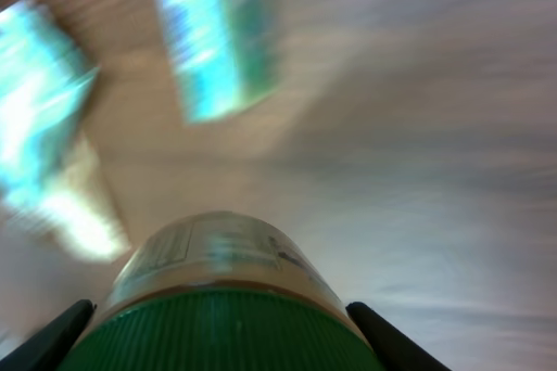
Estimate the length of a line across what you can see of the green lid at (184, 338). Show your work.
Real size ≈ 5.4 cm
Opposite edges: (85, 338), (358, 338)
Size in the image = 358 - 85 = 273 px
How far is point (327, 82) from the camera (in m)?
0.198
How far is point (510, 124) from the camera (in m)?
0.167
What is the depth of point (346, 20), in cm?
18.0
